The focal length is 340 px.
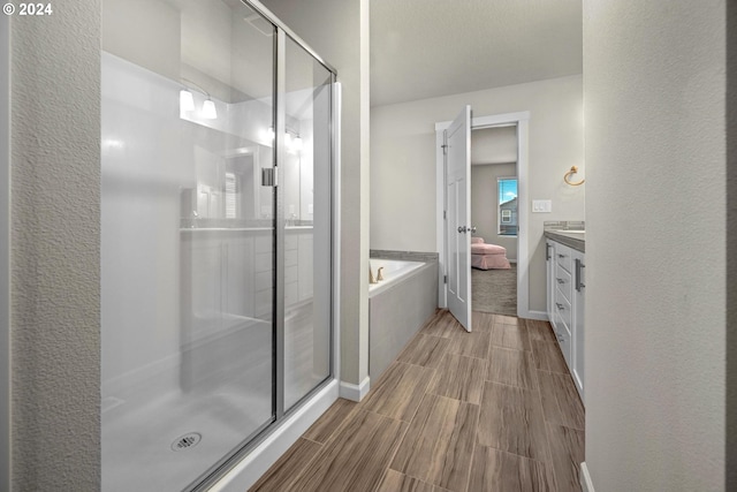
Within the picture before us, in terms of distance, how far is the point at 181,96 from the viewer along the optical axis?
4.16 ft

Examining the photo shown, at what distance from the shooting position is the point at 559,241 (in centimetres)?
223

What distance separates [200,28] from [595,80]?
4.52ft

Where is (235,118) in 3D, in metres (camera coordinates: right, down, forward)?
(-0.53, -0.51, 1.33)

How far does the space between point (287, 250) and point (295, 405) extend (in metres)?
0.71

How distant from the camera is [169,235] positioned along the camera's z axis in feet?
4.46

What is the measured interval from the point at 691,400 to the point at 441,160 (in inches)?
133

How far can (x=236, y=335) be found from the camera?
138 centimetres

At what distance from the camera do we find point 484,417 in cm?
165

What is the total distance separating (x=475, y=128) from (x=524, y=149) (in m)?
0.56

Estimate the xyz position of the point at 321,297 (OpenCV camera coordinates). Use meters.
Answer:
(-0.25, 0.27, 1.77)

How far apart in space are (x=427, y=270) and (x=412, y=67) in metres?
1.87

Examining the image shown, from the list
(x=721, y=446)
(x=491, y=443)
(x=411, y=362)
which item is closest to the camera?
(x=721, y=446)

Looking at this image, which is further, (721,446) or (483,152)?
(483,152)

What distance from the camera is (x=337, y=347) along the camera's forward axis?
1805 millimetres

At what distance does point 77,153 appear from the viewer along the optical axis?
1.88 ft

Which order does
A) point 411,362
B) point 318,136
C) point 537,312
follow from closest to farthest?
point 318,136 → point 411,362 → point 537,312

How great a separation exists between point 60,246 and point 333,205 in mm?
1291

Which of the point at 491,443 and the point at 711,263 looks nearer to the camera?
the point at 711,263

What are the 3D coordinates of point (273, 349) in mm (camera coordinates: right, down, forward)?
(-400, 436, 1410)

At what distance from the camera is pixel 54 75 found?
1.78 feet

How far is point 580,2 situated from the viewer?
7.06 ft

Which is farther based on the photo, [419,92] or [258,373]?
[419,92]
